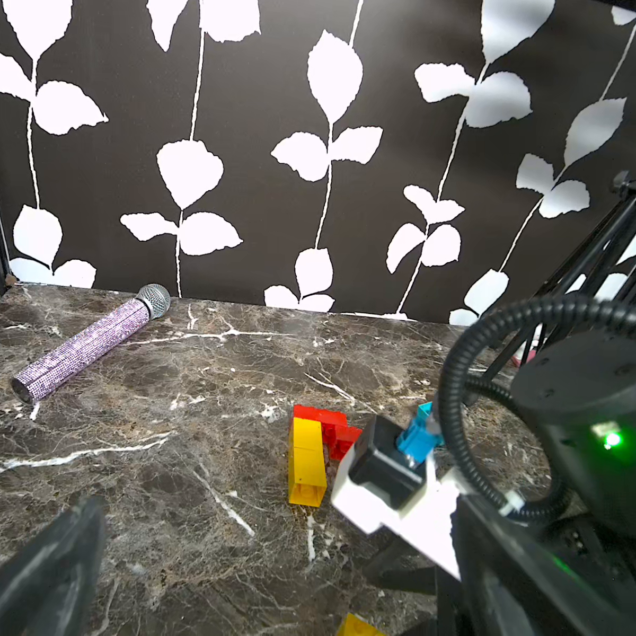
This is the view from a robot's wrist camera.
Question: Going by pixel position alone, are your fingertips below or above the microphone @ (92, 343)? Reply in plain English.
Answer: The fingertips appear below the microphone @ (92, 343) in the 2D image.

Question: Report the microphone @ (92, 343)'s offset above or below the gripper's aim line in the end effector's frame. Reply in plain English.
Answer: Move 5.8 in down.

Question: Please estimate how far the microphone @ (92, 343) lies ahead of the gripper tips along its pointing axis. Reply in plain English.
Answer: It's 12.3 in.

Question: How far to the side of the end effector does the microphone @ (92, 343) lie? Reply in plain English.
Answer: Roughly 8.7 in left for the microphone @ (92, 343).

